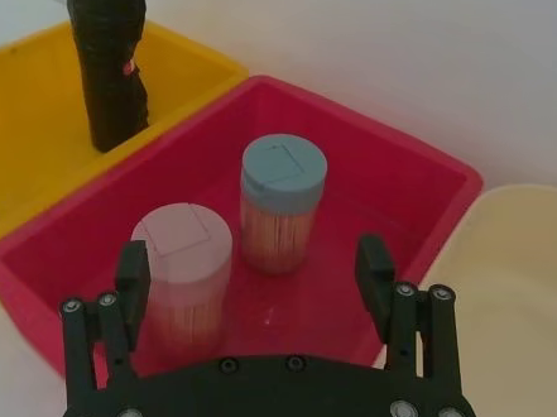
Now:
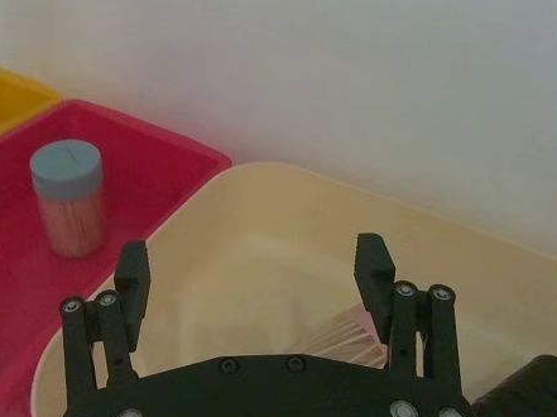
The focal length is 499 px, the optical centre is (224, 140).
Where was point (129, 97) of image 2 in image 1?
[319, 79]
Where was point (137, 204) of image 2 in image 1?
[337, 211]
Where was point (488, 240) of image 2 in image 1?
out of view
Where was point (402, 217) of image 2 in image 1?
out of view
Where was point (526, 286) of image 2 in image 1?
out of view
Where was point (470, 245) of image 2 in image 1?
out of view
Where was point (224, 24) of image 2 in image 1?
[487, 3]
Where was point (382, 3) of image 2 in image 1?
out of view
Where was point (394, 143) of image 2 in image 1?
out of view
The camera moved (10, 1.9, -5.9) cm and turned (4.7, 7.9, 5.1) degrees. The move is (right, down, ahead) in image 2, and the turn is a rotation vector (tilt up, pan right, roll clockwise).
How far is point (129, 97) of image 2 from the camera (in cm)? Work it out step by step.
Match in image 1: (319, 79)
Lens distortion: small
Corrected for the turn = (319, 79) rotated by (-4.7, -7.9, -5.1) degrees = (245, 116)
Parallax in x = 245 - 129 = 116 px
Pixels from centre = 245 - 224 = 21 px
Depth = (focal length * move right - pixels from centre * move ahead) / parallax = (499 * 10 - 21 * (-5.9)) / 116 = (4990 - (-123.9)) / 116 = 5113.9 / 116 = 44.1 cm
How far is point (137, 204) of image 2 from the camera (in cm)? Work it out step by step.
Match in image 1: (337, 211)
Lens distortion: small
Corrected for the turn = (337, 211) rotated by (-4.7, -7.9, -5.1) degrees = (275, 244)
Parallax in x = 275 - 137 = 138 px
Pixels from centre = 275 - 224 = 51 px
Depth = (focal length * move right - pixels from centre * move ahead) / parallax = (499 * 10 - 51 * (-5.9)) / 138 = (4990 - (-300.9)) / 138 = 5290.9 / 138 = 38.3 cm
